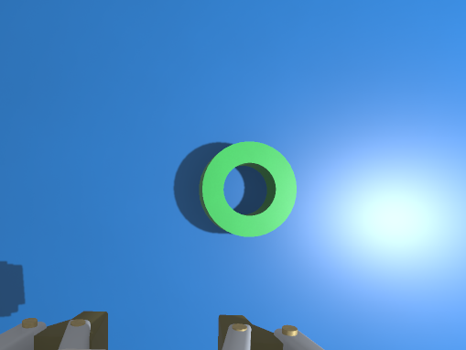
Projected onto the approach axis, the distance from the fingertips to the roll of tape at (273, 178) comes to 102 millimeters.
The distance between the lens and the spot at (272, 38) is 247 millimeters.
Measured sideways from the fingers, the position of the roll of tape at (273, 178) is 59 millimeters to the right.
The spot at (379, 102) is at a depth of 251 millimeters.
